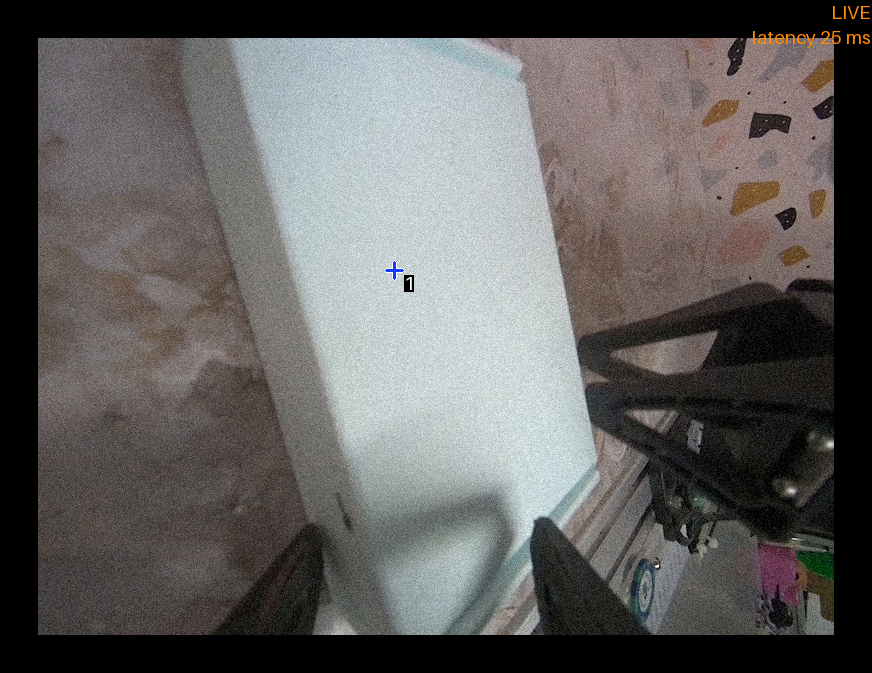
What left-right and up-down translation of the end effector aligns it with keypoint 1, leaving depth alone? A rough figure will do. 7 millimeters left, 67 millimeters up.
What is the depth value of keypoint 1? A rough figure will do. ~83 millimeters.
